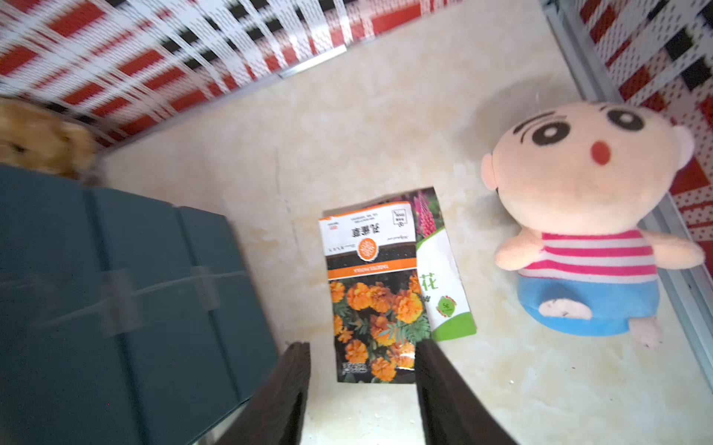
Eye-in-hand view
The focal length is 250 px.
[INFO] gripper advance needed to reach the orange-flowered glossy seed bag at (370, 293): 15.1 cm
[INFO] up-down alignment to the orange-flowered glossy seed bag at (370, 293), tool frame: down by 10.4 cm
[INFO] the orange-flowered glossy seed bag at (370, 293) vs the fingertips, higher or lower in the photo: higher
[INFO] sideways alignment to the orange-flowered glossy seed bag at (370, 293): right by 1.2 cm
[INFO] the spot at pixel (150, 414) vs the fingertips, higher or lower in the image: lower
